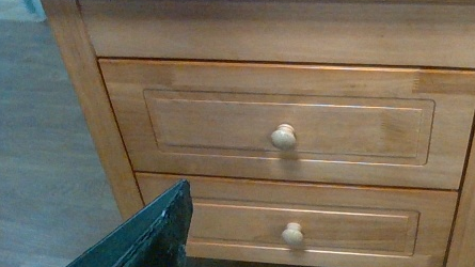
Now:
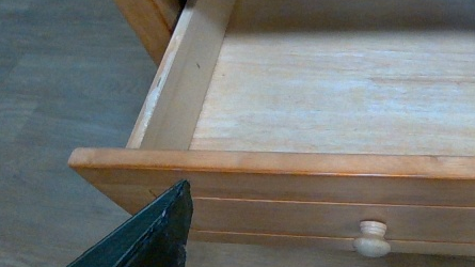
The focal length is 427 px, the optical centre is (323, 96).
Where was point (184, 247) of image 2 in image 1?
on the gripper
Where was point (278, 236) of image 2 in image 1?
out of view
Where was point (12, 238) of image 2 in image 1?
out of view
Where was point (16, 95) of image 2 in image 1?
out of view
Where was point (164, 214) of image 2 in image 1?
on the gripper
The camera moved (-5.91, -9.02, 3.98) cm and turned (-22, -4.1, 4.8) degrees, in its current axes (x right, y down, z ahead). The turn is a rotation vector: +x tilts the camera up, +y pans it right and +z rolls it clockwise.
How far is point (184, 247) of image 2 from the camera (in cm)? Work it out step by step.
Match in image 1: it moves with the camera, so can't triangulate
Depth ≈ 9.6 cm
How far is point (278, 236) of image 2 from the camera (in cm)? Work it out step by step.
Match in image 1: out of view, so can't triangulate
Depth ≈ 33.0 cm
